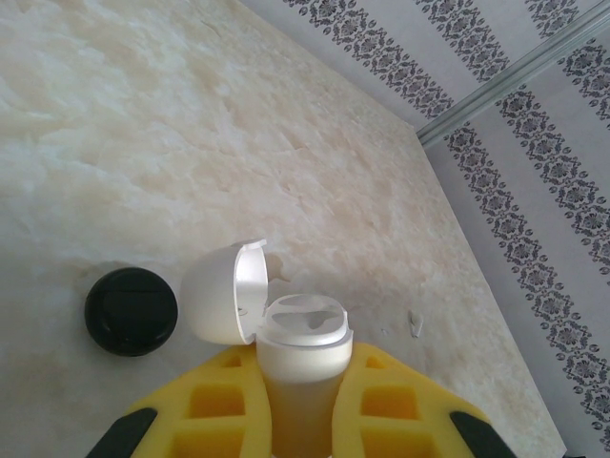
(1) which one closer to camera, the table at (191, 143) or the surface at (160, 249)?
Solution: The surface at (160, 249) is the nearer one.
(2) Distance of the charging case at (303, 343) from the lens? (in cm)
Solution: About 7.4cm from the camera.
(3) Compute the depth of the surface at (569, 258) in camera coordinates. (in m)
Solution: 0.715m.
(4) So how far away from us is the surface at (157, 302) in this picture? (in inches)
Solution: Somewhere near 8.4in.
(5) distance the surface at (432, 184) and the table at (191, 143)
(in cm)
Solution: Best guess: 60.6cm.
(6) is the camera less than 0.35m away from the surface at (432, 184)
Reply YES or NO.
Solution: NO
